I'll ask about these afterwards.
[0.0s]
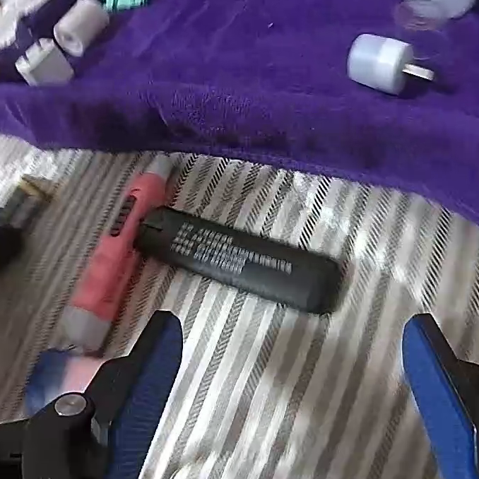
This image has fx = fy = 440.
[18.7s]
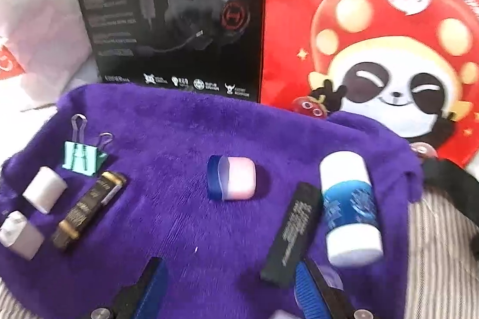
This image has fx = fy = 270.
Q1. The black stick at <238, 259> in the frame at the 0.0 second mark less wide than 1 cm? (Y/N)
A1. N

